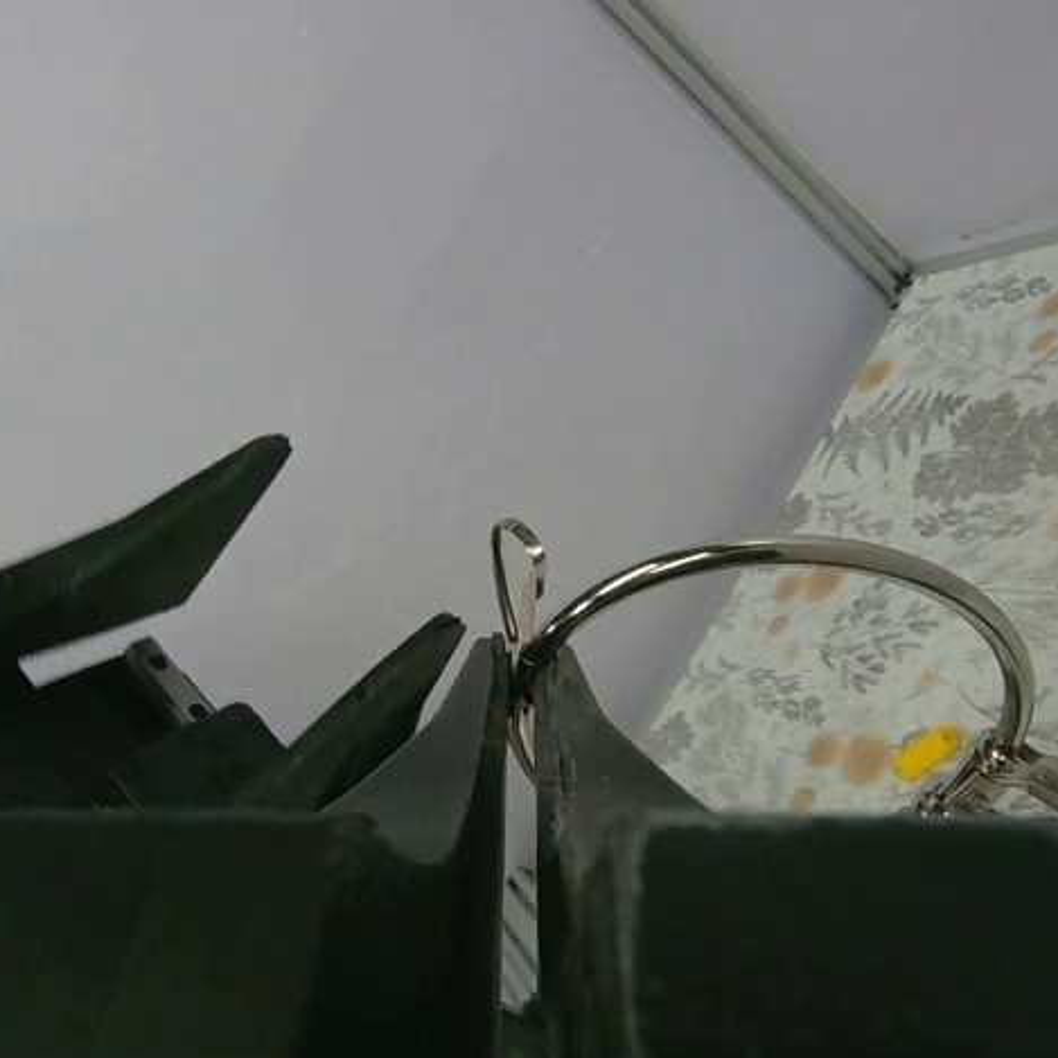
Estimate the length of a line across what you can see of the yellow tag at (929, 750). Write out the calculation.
Actual span ~ 4.8 cm
Endpoints: (895, 773), (959, 731)
Apparent span = sqrt((959 - 895)**2 + (773 - 731)**2) = 77 px
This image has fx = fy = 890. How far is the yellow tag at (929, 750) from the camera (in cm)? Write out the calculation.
Distance = focal length * actual span / apparent span = 890 * 4.8 / 77 = 55.5 cm
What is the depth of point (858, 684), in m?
0.639
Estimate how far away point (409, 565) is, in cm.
79.3
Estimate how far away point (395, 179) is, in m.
0.752
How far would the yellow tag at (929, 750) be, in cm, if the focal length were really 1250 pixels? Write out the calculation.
Distance = focal length * actual span / apparent span = 1250 * 4.8 / 77 = 77.9 cm
